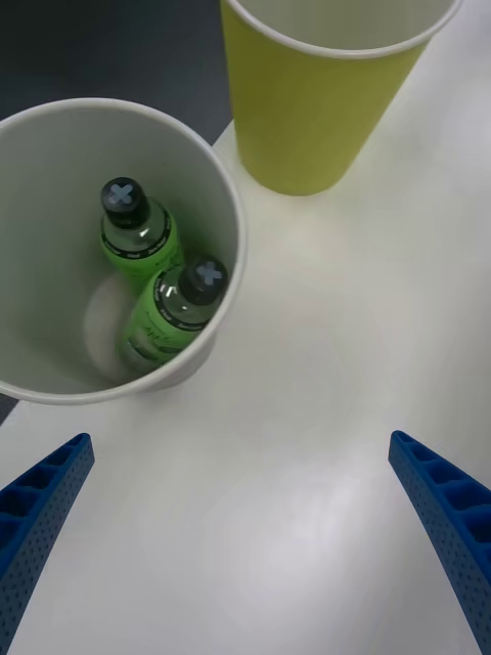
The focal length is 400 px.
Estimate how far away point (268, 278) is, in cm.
49.1
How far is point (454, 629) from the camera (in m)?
0.406
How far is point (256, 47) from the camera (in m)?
0.315
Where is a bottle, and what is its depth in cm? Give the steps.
Position in the image: (137, 235)
Edges: (104, 250), (165, 209)
Size in the image = sqrt((165 - 104)^2 + (250 - 209)^2) = 73 px
True size ≈ 6.0 cm
Distance from the camera = focal length * true size / size in the image = 400 * 6.0 / 73 = 32.9 cm
